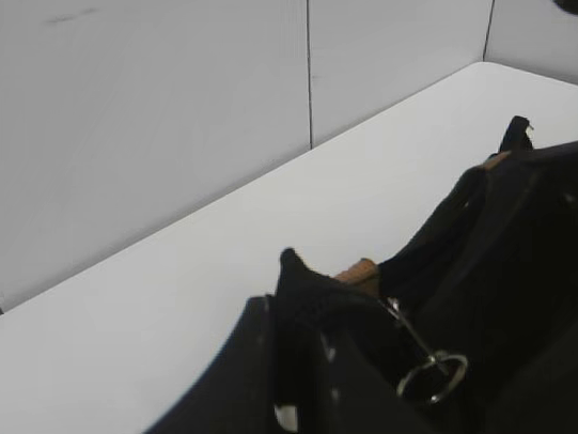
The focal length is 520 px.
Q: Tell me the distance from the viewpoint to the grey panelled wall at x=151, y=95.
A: 44.4 centimeters.
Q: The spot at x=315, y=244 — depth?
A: 48.5 centimeters.
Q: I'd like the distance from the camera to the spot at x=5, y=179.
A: 40.1 centimeters.
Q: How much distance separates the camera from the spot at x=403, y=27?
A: 61.5 centimeters.
